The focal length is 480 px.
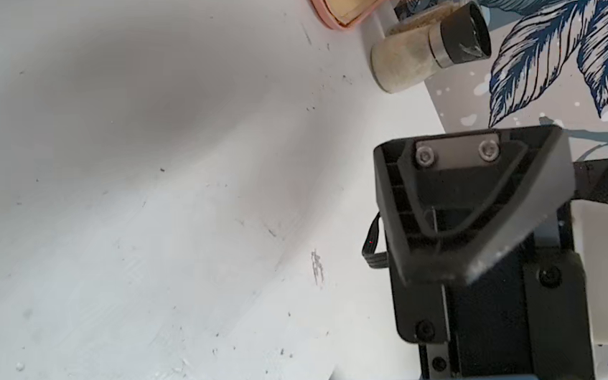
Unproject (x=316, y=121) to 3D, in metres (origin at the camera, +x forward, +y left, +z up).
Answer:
(0.450, -0.014, 0.061)

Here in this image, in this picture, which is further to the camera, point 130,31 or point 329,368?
point 329,368

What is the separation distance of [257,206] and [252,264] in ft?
0.132

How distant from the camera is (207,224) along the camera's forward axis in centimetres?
33.9

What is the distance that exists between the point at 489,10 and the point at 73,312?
0.599 metres

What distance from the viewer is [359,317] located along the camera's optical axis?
17.56 inches

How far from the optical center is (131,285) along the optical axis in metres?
0.294

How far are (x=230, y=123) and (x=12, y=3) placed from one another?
0.482 ft

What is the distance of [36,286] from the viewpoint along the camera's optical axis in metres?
0.260

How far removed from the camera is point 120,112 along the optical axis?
1.002ft

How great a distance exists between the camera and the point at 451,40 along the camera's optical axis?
0.493 m

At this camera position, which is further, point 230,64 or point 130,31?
point 230,64

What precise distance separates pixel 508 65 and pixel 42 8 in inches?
23.12

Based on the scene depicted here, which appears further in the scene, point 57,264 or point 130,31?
point 130,31

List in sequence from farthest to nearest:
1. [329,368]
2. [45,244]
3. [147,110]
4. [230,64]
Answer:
[329,368], [230,64], [147,110], [45,244]

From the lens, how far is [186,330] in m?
0.315

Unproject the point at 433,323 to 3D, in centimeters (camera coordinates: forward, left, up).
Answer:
(17.2, -4.7, -4.3)

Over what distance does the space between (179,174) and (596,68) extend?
0.570 meters

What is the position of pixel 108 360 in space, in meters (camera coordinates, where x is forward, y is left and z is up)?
(0.279, 0.097, -0.080)

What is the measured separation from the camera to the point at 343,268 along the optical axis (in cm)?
44.1

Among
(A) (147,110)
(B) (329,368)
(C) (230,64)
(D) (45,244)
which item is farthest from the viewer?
(B) (329,368)

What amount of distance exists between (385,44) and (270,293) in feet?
1.014

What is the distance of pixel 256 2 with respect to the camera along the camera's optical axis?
415 millimetres
